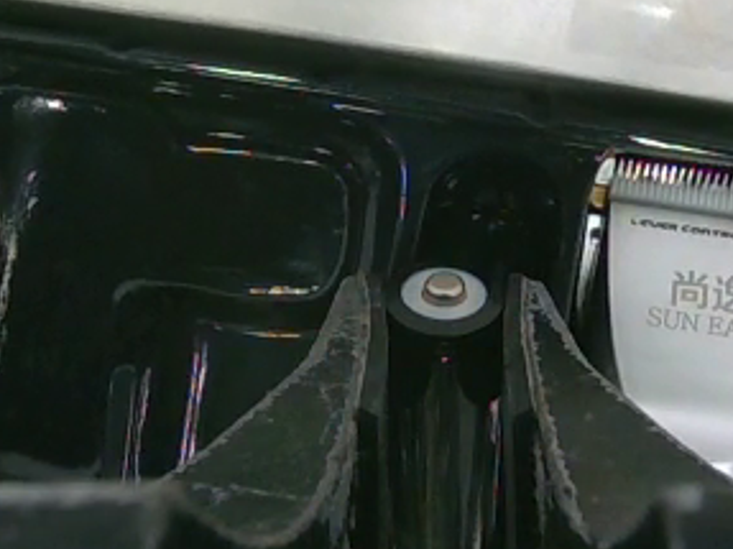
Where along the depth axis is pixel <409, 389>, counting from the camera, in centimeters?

roughly 13.6 cm

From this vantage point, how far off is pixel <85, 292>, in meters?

roughly 0.213 m

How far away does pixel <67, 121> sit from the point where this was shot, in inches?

roughly 8.2 in

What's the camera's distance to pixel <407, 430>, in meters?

roughly 0.138 m

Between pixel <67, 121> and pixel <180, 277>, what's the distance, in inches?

roughly 1.5 in

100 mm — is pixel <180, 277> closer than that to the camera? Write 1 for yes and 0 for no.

0

